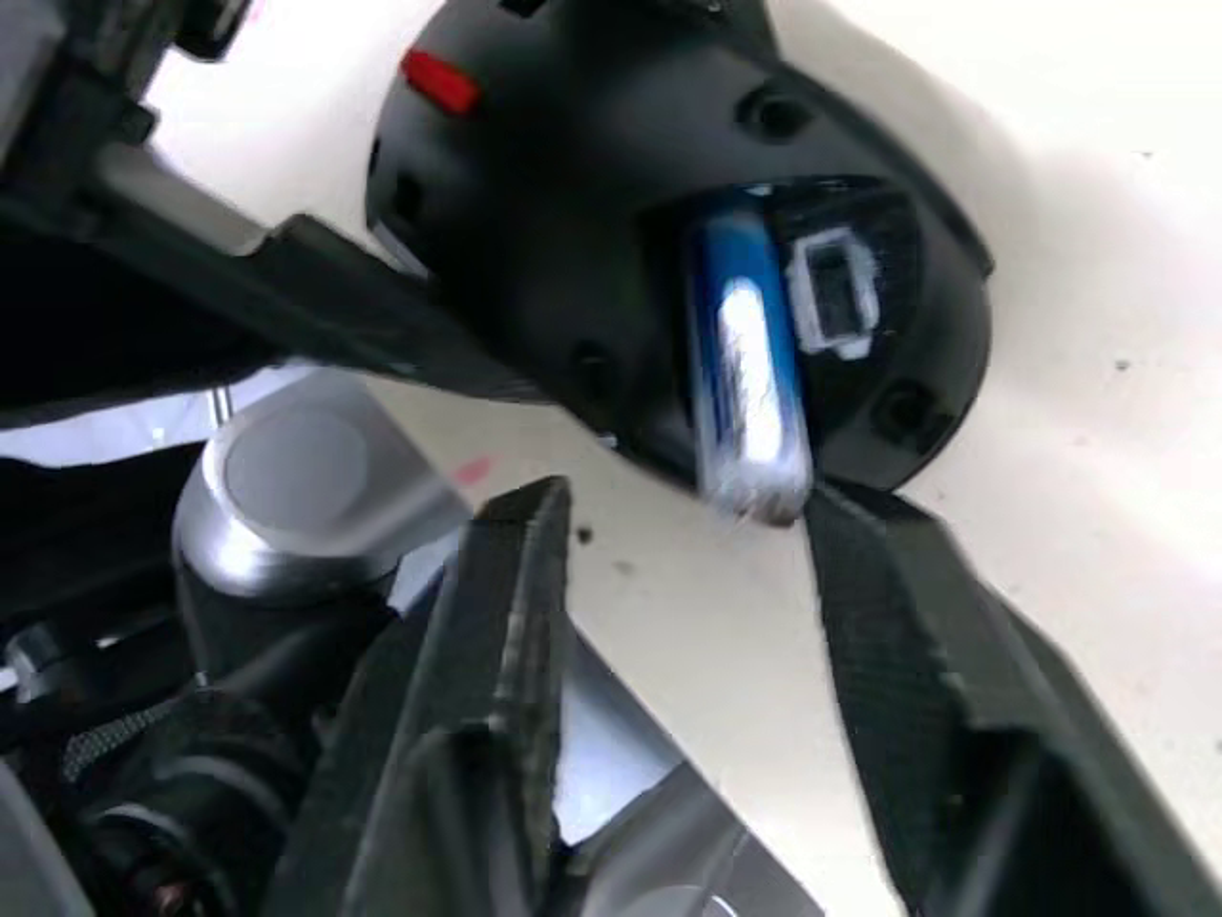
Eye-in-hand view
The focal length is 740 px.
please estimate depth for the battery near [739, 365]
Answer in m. 0.096 m
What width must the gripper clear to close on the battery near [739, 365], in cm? 1.4 cm
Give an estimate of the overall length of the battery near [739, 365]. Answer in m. 0.043 m
